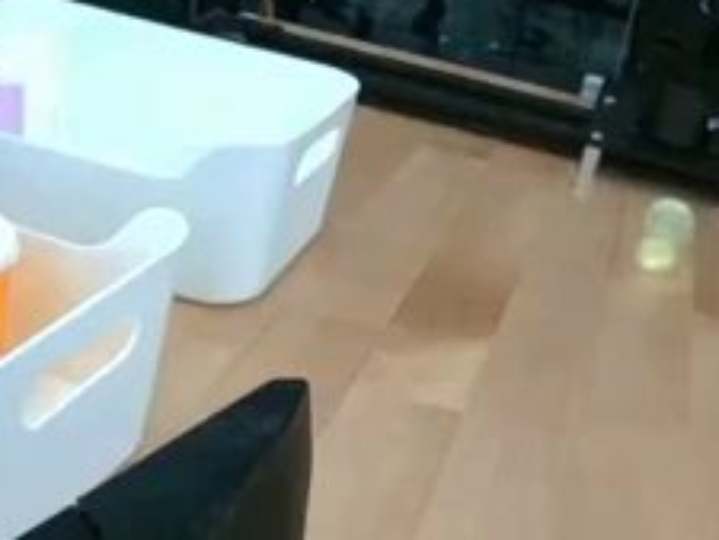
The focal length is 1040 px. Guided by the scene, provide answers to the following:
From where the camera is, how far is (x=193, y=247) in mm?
458

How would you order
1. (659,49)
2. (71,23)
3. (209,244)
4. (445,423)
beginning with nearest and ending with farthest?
(445,423), (209,244), (71,23), (659,49)

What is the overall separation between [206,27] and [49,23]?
0.850 feet

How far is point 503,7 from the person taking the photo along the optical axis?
8.868ft

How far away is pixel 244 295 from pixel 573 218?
0.249 metres

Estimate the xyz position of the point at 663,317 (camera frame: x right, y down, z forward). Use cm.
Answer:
(16.0, 2.5, 53.1)

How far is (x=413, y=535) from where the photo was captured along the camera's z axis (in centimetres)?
35.5

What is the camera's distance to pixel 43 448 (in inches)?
12.01

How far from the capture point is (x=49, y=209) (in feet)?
1.510

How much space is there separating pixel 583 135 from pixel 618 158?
0.033 metres

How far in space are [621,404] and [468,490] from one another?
10.4 cm

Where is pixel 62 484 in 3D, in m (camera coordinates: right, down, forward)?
(-0.090, 0.065, 0.325)

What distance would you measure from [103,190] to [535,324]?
0.211 metres

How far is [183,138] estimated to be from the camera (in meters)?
0.574

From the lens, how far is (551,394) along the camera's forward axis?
450 millimetres

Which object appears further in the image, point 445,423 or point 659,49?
point 659,49

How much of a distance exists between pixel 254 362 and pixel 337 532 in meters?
0.104

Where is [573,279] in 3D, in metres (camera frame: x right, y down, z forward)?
(0.118, 0.005, 0.559)

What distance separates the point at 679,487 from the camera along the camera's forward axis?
0.402m

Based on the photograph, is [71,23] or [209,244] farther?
[71,23]

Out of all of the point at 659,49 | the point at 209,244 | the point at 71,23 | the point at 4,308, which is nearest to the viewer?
the point at 4,308

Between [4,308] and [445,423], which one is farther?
[445,423]

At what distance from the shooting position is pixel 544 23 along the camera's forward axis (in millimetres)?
2681
